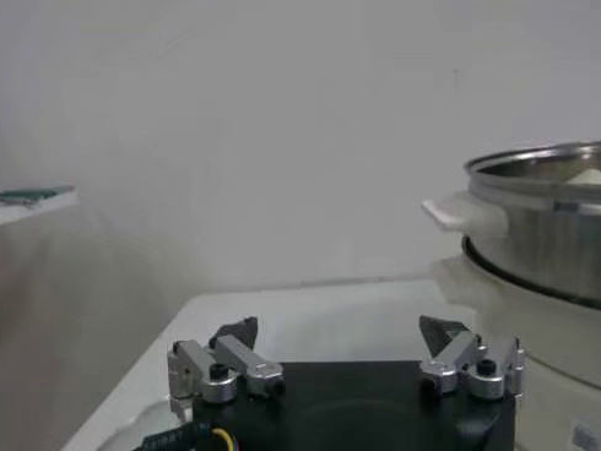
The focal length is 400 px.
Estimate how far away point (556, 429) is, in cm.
27.4
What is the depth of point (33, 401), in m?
0.78
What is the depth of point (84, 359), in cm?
75.3
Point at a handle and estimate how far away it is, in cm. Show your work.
Position in the image: (466, 215)
Endpoints: (424, 211), (505, 215)
Span in the image = √((505 - 424)² + (215 - 211)²) = 81 px
True span ≈ 6.3 cm
Distance from the camera = focal length · true span / span in the image = 400 · 6.3 / 81 = 31.1 cm
